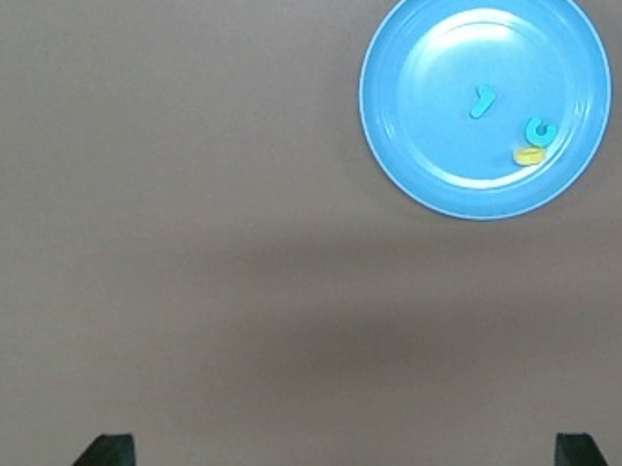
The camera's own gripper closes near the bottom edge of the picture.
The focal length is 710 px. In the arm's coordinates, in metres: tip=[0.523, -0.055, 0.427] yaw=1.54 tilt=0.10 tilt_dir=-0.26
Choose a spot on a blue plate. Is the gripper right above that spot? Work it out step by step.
Blue plate: pixel (415, 125)
Where the gripper would land: (392, 162)
Error right in the image ≈ 0.019 m
Error up in the image ≈ 0.028 m
Image right, in the arm's axes = (cos(yaw), sin(yaw)) = (cos(1.54), sin(1.54)) = (0.031, 1.000)
Image up, in the arm's axes = (-sin(yaw), cos(yaw)) = (-1.000, 0.031)
Move = error right × image right + error up × image up = 0.019 × (0.031, 1.000) + 0.028 × (-1.000, 0.031) = (-0.027, 0.020) m
Target = tip + move = (0.523, -0.055) + (-0.027, 0.020) = (0.496, -0.035) m
Length of the move = √((-0.027)² + 0.020²) = 0.034 m
Lined up (within 0.02 m)? 0.034 ≥ 0.02, so no
